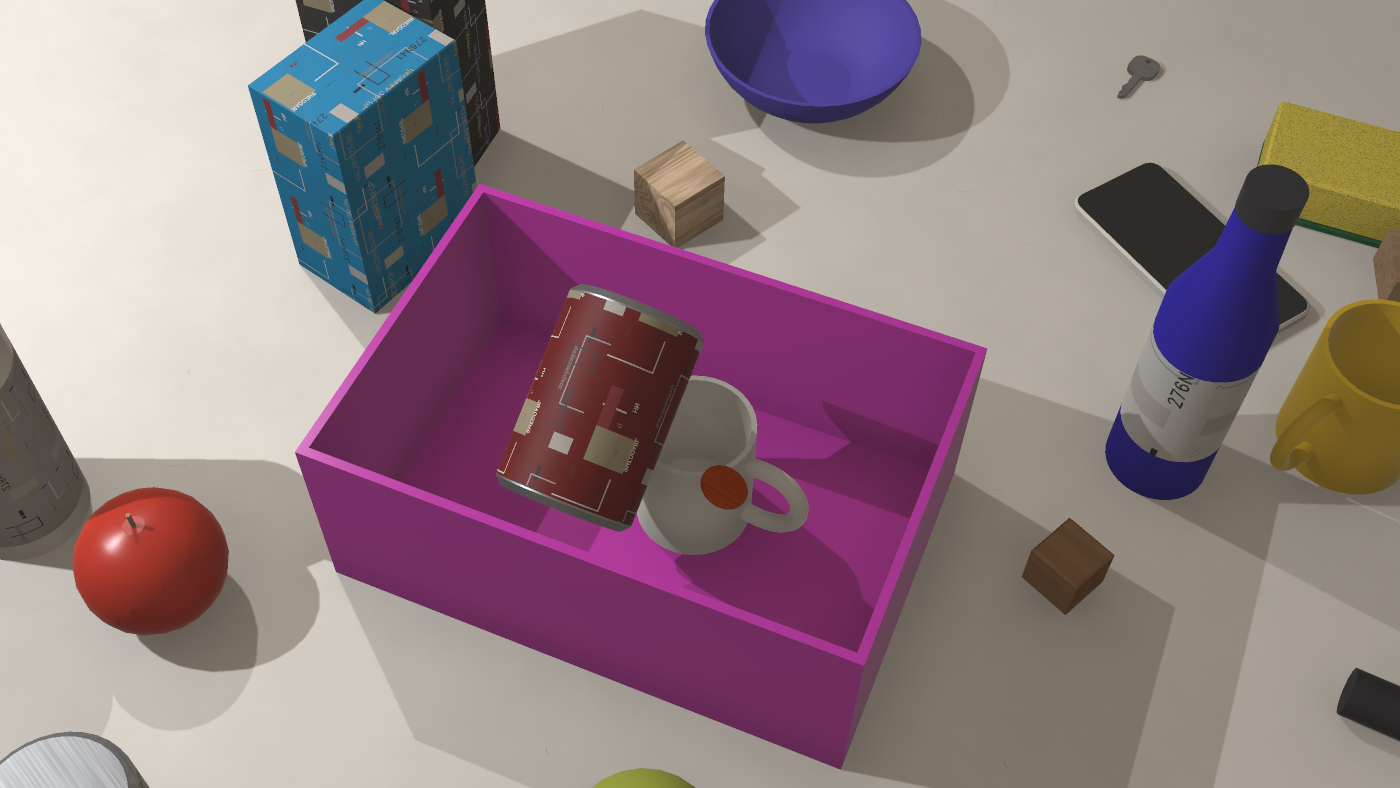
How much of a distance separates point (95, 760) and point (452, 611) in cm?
21.3

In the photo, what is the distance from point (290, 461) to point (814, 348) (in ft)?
1.032

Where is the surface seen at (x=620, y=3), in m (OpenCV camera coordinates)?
(-0.059, -0.290, 1.167)

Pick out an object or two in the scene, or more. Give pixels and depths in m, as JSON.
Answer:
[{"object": "coin", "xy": [724, 487], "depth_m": 0.814}, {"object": "cube", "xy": [679, 194], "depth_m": 0.997}]

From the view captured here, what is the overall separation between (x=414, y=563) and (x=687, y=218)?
30.7cm

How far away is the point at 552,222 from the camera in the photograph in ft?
2.903

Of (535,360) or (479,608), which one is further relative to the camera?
(535,360)

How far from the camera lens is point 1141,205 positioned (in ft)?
3.423

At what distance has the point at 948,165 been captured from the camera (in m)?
1.074

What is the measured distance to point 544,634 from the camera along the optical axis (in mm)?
832

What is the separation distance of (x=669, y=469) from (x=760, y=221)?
0.272 meters

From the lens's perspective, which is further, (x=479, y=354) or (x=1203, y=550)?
(x=479, y=354)

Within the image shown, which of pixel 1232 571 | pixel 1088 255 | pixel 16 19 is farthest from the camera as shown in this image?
pixel 16 19

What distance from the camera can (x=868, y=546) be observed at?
35.09 inches

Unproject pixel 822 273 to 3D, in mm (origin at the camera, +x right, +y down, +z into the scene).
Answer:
(79, -78, 1015)

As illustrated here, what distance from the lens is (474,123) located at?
1.042 m

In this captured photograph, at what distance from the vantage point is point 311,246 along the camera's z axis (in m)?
0.980

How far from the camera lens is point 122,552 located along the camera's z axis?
80.4 cm
